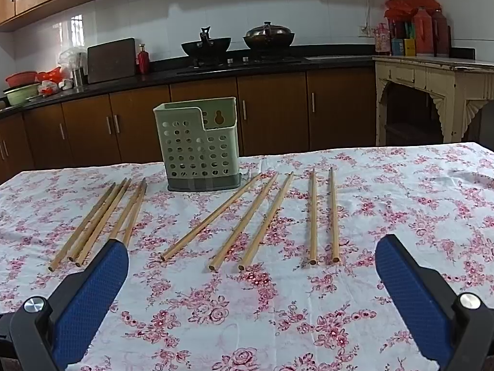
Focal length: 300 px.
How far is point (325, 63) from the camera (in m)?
1.53
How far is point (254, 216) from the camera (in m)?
0.41
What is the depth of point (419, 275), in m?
0.08
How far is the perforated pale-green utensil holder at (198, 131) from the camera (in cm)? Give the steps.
Physical span ≈ 12.7 cm
Opposite edges: (161, 149), (237, 142)
Span in the image = √((237 - 161)² + (149 - 142)²) = 76 px
Depth = focal length × physical span / span in the image = 300 × 12.7 / 76 = 50.1 cm
